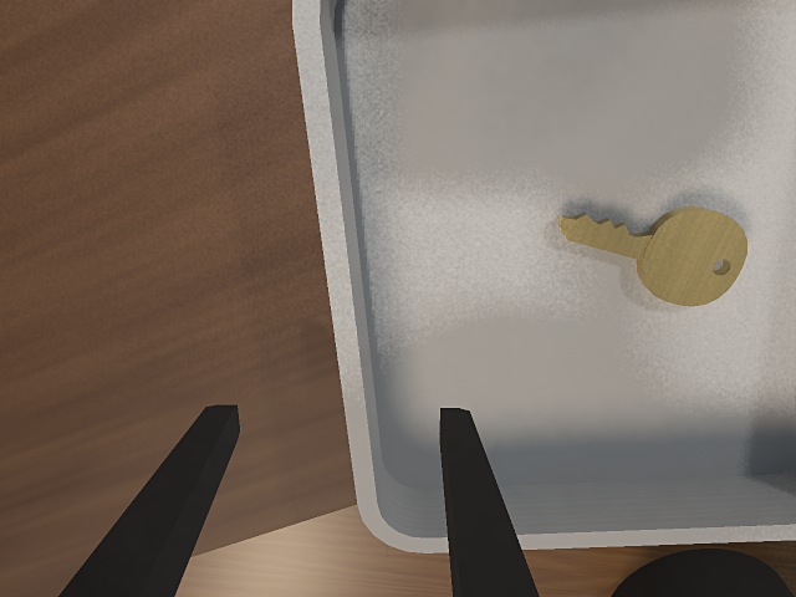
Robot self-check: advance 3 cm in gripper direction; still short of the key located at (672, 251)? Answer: Yes.
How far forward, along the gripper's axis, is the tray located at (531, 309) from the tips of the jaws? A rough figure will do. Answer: 5 cm.
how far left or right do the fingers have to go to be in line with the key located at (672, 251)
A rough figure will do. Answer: 7 cm to the right.
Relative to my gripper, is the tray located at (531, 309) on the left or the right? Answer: Right.
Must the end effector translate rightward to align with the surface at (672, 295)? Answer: Yes.
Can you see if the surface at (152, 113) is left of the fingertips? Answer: Yes.
